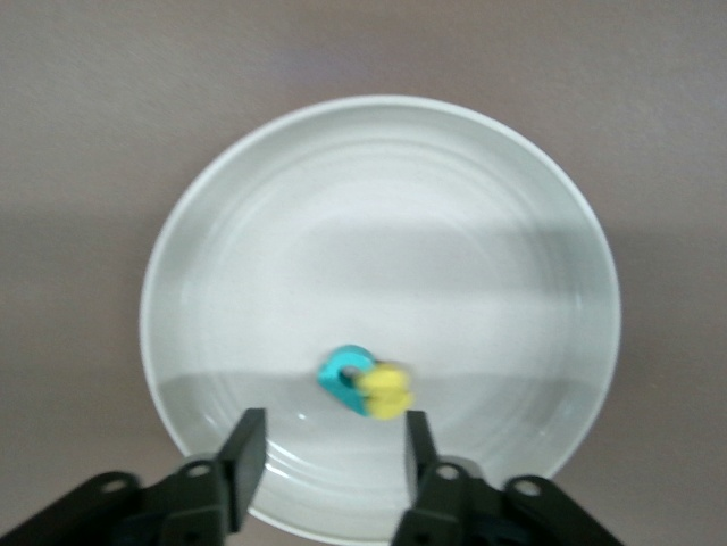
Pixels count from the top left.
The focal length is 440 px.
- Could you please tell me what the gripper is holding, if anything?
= The gripper does not appear to be holding anything, as its jaws are open.
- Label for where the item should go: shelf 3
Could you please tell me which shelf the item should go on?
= Shelf 3
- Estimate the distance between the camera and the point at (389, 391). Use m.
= 0.198
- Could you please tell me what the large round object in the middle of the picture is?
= It is a white plate or shallow dish.
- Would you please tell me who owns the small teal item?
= I'm afraid the photo can't show who owns it.
